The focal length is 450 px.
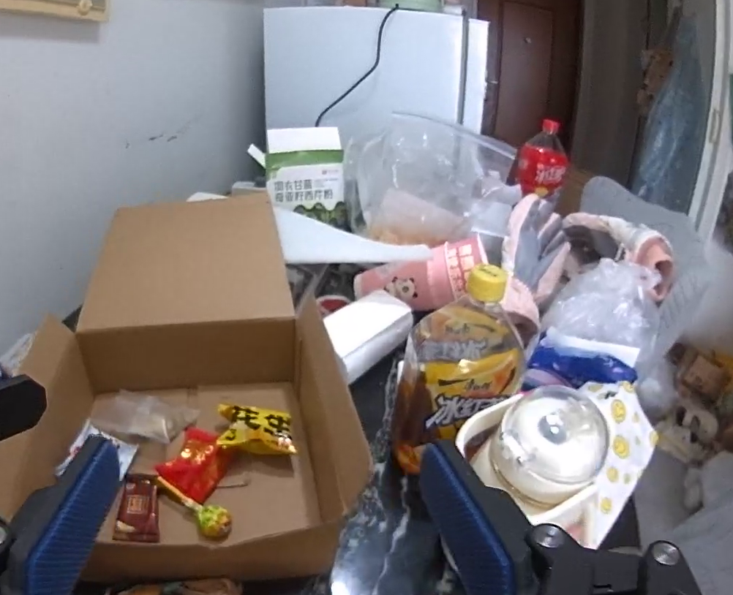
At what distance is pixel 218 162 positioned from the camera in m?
0.969

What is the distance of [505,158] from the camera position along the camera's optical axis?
1.823 feet

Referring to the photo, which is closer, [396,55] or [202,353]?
[202,353]

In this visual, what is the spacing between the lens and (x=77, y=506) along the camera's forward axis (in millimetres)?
74

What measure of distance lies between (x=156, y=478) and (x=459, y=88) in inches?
36.69

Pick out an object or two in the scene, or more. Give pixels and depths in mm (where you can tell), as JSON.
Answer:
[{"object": "dark brown packet", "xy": [137, 508], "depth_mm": 313}, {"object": "dark marble table", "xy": [398, 560], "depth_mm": 325}, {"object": "red packet", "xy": [194, 471], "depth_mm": 345}, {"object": "clear bag", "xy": [142, 415]}, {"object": "clear dome lid", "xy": [546, 449]}, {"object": "lollipop", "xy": [212, 519], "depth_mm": 308}]

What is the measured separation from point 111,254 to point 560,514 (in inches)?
20.89

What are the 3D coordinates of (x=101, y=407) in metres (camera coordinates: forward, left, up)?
(0.413, 0.281, -0.119)

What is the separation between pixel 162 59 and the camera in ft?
2.223

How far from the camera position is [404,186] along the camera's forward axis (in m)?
0.644

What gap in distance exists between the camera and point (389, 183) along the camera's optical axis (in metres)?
0.656

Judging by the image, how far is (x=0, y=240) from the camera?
0.420m

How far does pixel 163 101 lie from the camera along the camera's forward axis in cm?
71.7

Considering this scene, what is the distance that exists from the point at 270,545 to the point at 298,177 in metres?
0.577

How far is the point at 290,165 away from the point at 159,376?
402 millimetres

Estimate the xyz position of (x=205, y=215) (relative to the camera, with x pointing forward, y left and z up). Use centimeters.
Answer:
(56.9, 21.1, 11.1)

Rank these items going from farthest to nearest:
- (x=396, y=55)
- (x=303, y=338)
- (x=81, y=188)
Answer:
(x=396, y=55) → (x=81, y=188) → (x=303, y=338)

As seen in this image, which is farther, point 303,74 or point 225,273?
point 303,74
